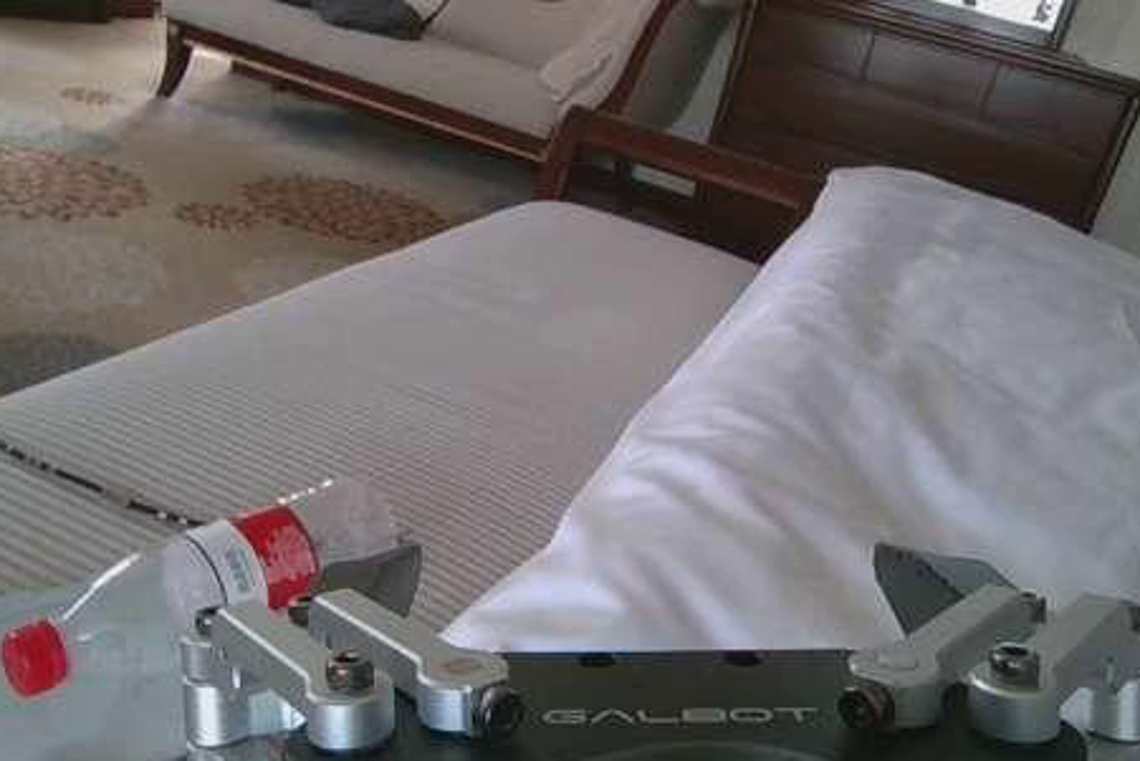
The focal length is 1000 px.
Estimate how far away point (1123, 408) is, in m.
0.74
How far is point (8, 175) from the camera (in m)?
2.38
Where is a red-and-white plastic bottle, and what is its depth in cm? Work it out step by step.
Pixel: (122, 628)
Edge pixels: (15, 690), (370, 490)
Size in the image = √((370 - 15)² + (690 - 490)²) = 407 px
Actual size ≈ 21.5 cm
Distance = focal length · actual size / size in the image = 1000 · 21.5 / 407 = 52.8 cm
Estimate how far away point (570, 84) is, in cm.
308.8
